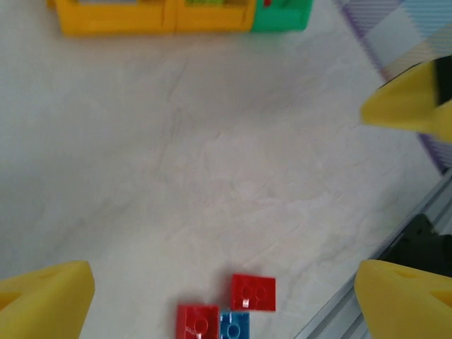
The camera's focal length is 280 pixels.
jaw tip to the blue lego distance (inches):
7.2
